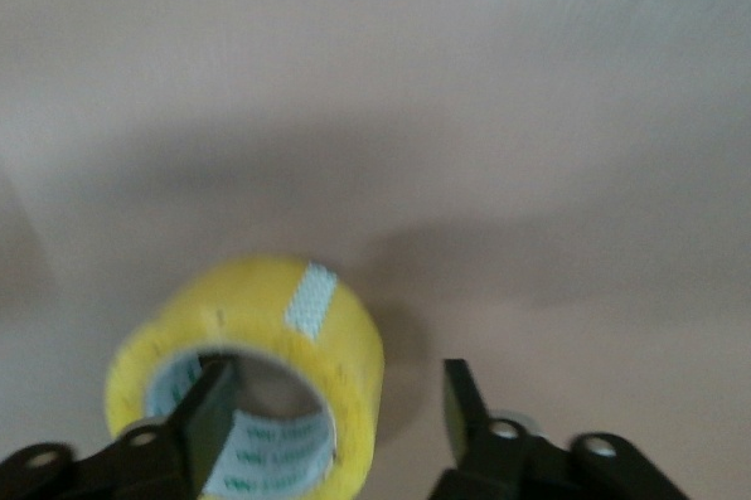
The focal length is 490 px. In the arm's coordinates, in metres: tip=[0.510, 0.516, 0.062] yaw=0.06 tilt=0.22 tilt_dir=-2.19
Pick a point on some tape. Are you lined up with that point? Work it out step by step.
Tape: at (282, 311)
Where the gripper would land: (343, 359)
Offset right in the image ≈ -0.021 m
Offset up in the image ≈ 0.016 m
Image right, in the arm's axes = (cos(yaw), sin(yaw)) = (cos(0.06), sin(0.06)) = (0.998, 0.060)
Image up, in the arm's axes = (-sin(yaw), cos(yaw)) = (-0.060, 0.998)
Move = offset right · image right + offset up · image up = -0.021 · (0.998, 0.060) + 0.016 · (-0.060, 0.998) = (-0.022, 0.015) m
Target = tip + move = (0.510, 0.516) + (-0.022, 0.015) = (0.488, 0.531) m
Distance to move = √((-0.022)² + 0.015²) = 0.027 m
Lined up (within 0.02 m)? 0.027 ≥ 0.02, so no
